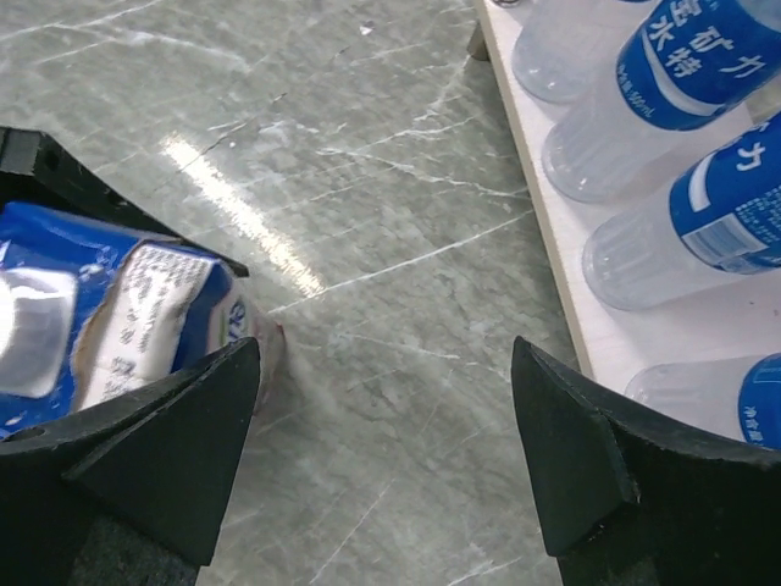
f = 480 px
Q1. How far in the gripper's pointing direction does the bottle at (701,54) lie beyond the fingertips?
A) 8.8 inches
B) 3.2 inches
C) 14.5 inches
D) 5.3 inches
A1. D

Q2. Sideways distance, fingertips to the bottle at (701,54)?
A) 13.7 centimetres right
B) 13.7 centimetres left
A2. A

